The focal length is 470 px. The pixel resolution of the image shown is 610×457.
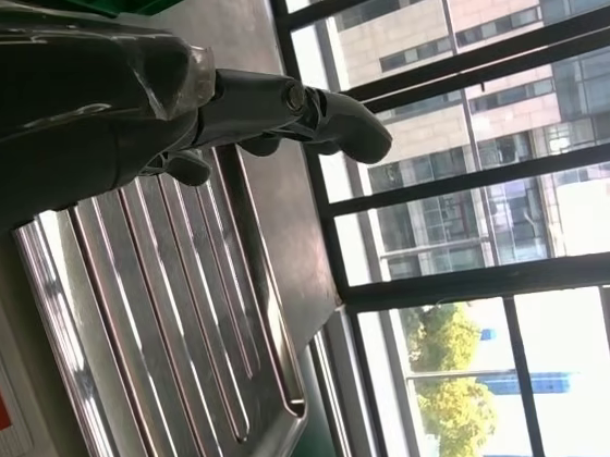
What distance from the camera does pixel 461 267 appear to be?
2.945 m

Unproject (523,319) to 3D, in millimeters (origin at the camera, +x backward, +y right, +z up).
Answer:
(-2838, 1250, -528)

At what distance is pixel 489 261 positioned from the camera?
2878 millimetres

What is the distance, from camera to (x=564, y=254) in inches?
107.51

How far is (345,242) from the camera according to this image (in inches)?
126.87

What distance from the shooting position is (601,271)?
8.743ft

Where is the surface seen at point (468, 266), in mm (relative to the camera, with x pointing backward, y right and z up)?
(-2926, 970, -228)

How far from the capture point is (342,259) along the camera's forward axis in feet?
10.597

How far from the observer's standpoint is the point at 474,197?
288.8 cm

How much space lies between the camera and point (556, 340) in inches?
109.47
